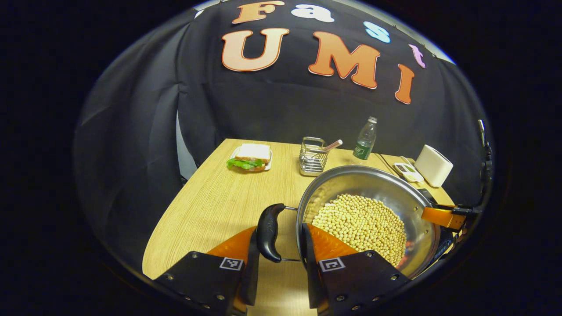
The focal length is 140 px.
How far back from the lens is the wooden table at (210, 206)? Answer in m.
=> Approx. 0.266 metres
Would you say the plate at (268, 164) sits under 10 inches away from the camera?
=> No
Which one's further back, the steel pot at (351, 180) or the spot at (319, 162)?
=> The spot at (319, 162)
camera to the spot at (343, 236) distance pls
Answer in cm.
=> Approx. 17.8 centimetres
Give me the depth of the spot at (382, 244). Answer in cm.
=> Approx. 14.4 centimetres
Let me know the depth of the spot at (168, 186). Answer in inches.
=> Approx. 21.4 inches
